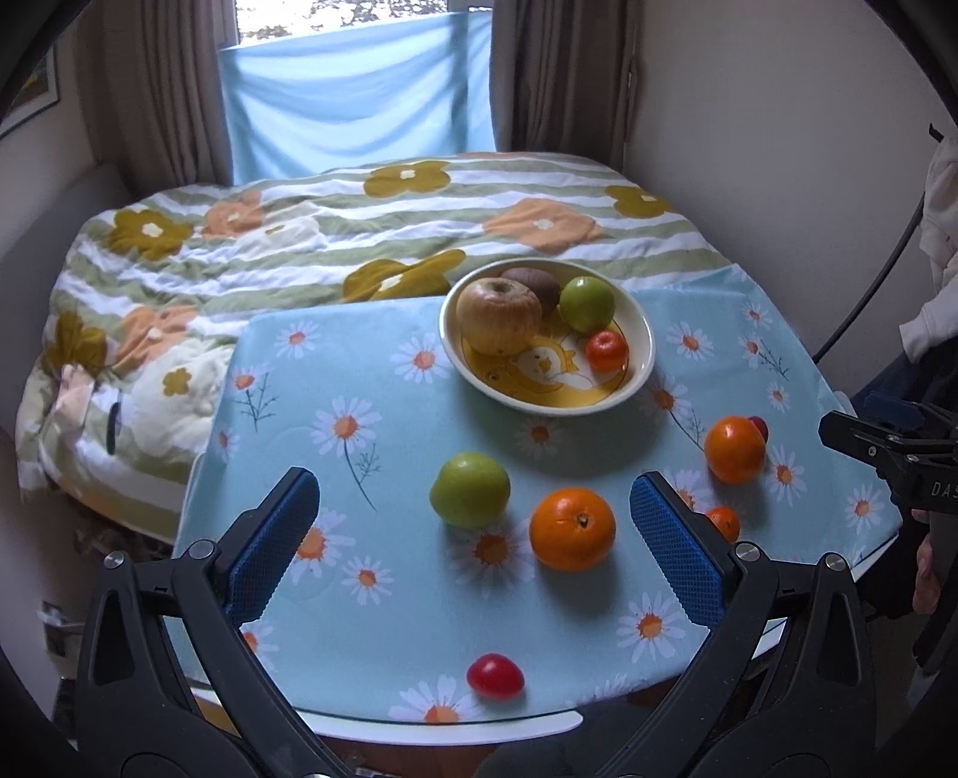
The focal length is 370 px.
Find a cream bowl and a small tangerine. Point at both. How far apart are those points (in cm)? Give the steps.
Cream bowl: pixel (640, 326), depth ≈ 33.2 cm
Small tangerine: pixel (605, 350), depth ≈ 30.5 cm
Gap in the image plane ≈ 5.4 cm
Depth gap = 33.2 − 30.5 = 2.7 cm
Total distance = √(gap in the image plane² + depth gap²) = √(5.4² + 2.7²) = 6.0 cm
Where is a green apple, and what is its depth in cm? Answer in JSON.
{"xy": [587, 303], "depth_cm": 32.3}
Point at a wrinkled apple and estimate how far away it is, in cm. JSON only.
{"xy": [498, 316], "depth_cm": 28.7}
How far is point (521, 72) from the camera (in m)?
1.079
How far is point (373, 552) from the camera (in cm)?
22.8
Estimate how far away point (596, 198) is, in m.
0.966
